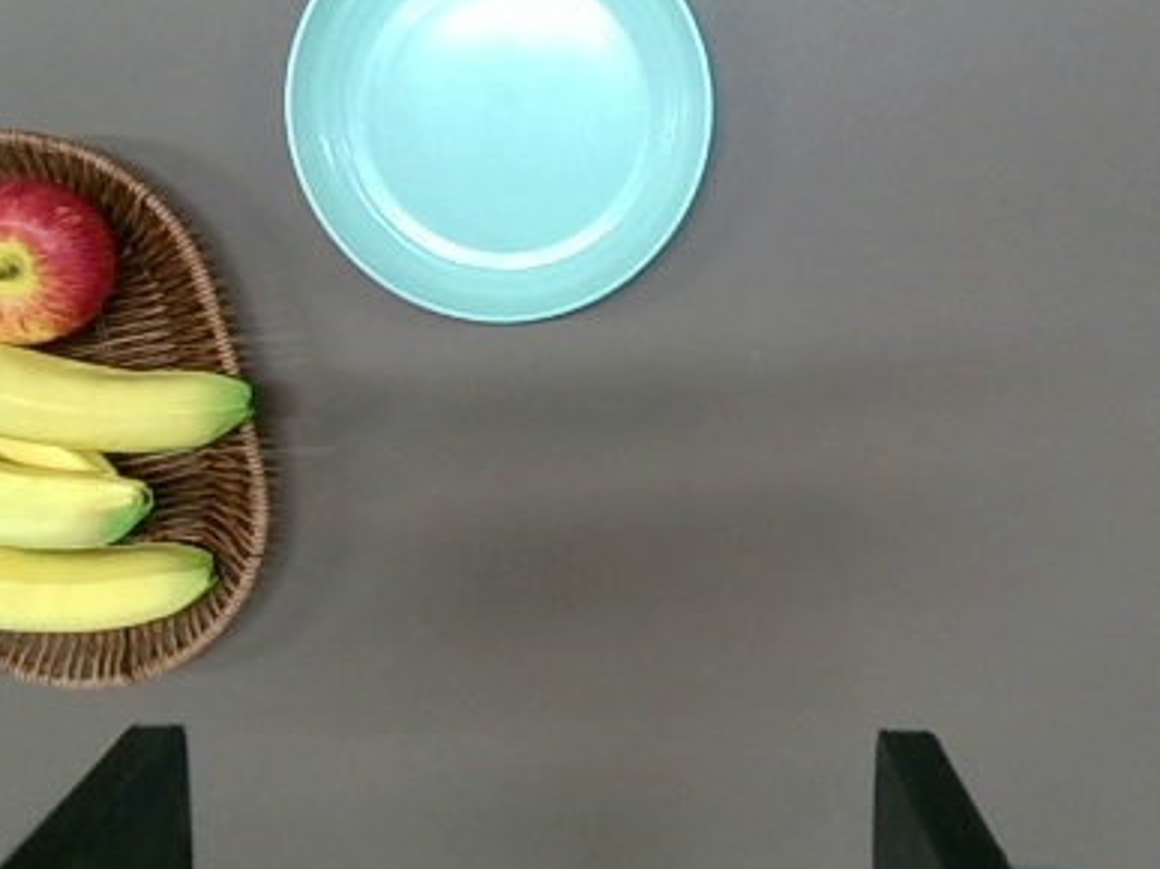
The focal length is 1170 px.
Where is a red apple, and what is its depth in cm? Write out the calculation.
Location: (22, 250)
Endpoints: (23, 178), (23, 343)
Size in the image = 343 - 178 = 165 px
Physical size ≈ 7.4 cm
Distance = focal length * physical size / size in the image = 1170 * 7.4 / 165 = 52.5 cm
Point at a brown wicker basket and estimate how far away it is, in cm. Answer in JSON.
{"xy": [163, 319], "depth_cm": 56.5}
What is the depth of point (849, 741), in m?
0.61
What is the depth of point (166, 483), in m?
0.58
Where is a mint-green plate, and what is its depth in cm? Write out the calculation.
Location: (496, 76)
Endpoints: (286, 106), (711, 106)
Size in the image = 711 - 286 = 425 px
Physical size ≈ 19.7 cm
Distance = focal length * physical size / size in the image = 1170 * 19.7 / 425 = 54.2 cm
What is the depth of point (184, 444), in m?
0.54
